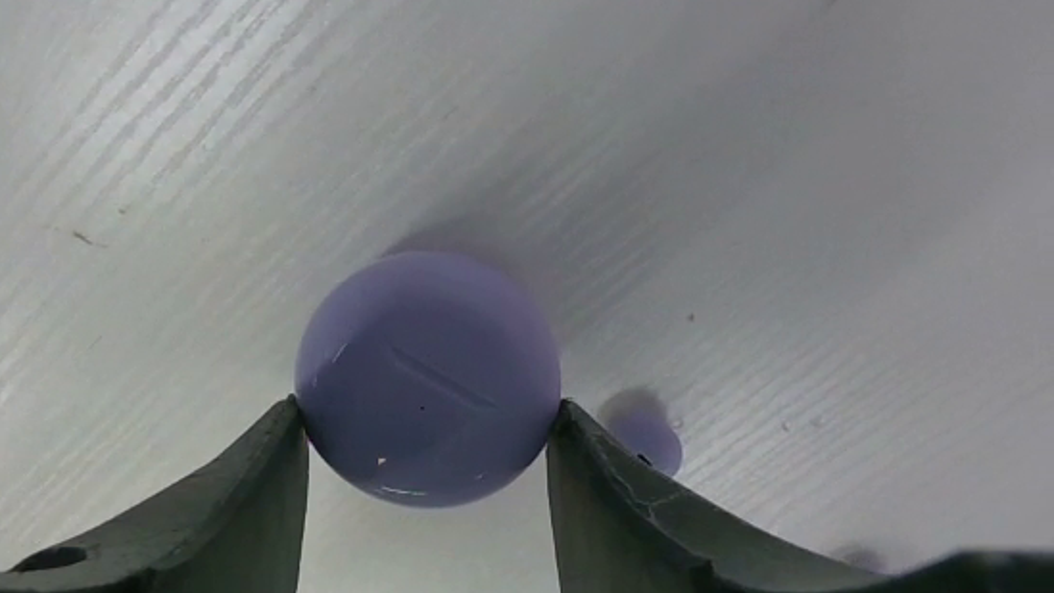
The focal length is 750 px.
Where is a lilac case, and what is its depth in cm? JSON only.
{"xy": [431, 375], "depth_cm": 13.6}
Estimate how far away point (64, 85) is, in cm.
13.9
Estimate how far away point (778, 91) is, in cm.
13.4
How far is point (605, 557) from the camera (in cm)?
9.4
